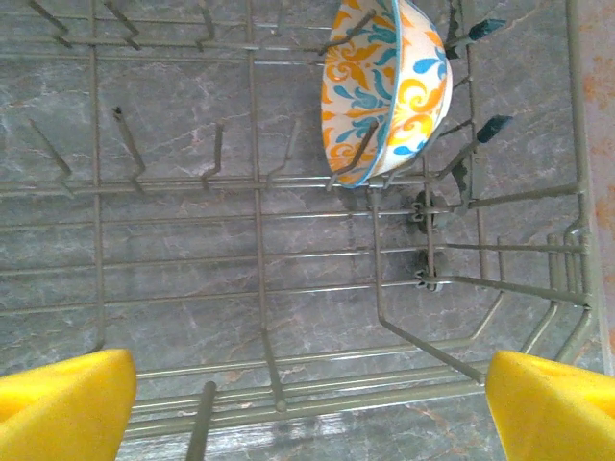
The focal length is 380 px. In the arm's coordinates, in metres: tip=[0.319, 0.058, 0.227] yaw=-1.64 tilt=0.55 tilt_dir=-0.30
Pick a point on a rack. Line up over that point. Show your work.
Rack: pixel (259, 240)
Where the gripper would land: (276, 292)
Offset right in the picture ≈ -0.013 m
Offset up in the picture ≈ 0.041 m
Picture right, in the arm's axes = (cos(yaw), sin(yaw)) = (cos(-1.64), sin(-1.64)) = (-0.069, -0.998)
Picture up, in the arm's axes = (-sin(yaw), cos(yaw)) = (0.998, -0.069)
Move = offset right · picture right + offset up · picture up = -0.013 · (-0.069, -0.998) + 0.041 · (0.998, -0.069) = (0.042, 0.010) m
Goal = tip + move = (0.319, 0.058) + (0.042, 0.010) = (0.361, 0.068) m
Distance to move = √(0.042² + 0.010²) = 0.043 m
Already lined up (within 0.02 m)? 0.043 ≥ 0.02, so no
